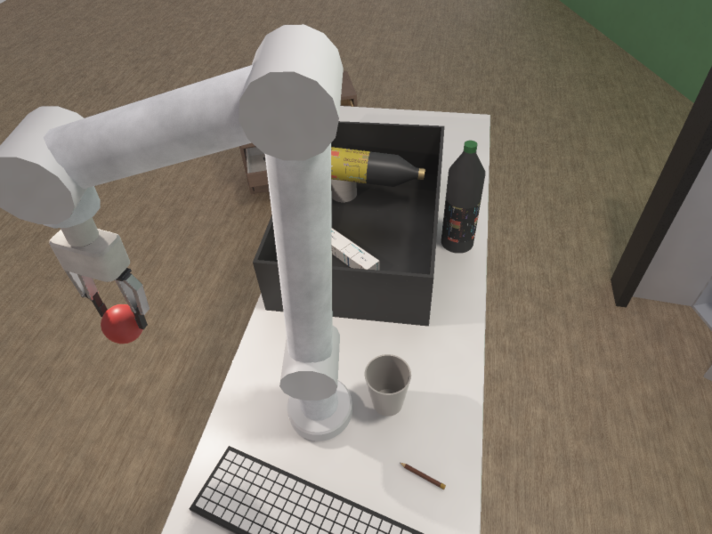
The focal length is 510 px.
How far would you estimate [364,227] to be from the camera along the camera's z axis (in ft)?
4.77

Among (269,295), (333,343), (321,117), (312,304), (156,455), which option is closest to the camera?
(321,117)

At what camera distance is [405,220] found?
1.47m

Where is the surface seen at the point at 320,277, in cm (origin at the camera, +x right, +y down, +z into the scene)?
(-5.0, 1.4, 72.4)

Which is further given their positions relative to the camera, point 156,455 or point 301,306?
point 156,455

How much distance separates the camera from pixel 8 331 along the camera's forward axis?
2.31 meters

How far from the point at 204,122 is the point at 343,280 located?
0.64 metres

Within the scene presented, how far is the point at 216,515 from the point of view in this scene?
920 mm

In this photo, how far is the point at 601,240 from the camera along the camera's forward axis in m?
2.55

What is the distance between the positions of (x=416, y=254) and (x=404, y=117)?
70.0 centimetres

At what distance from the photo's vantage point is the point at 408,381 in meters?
1.01

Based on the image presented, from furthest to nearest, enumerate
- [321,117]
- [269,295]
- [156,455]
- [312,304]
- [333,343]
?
[156,455]
[269,295]
[333,343]
[312,304]
[321,117]

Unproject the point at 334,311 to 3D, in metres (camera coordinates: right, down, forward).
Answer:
(-0.052, 0.105, 1.223)

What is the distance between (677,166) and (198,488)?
1.81 meters

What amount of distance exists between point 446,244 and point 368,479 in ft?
2.12

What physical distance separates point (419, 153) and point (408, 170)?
0.630 ft

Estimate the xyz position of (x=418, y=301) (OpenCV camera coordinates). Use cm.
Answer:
(14.1, 7.7, 114.9)

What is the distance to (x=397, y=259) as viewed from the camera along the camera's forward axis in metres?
1.36

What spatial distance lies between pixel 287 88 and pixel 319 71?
0.04 meters

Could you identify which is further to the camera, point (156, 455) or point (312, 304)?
point (156, 455)

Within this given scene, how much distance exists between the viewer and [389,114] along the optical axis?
6.145ft

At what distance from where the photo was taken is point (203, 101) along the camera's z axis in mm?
538

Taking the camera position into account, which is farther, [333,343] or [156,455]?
[156,455]
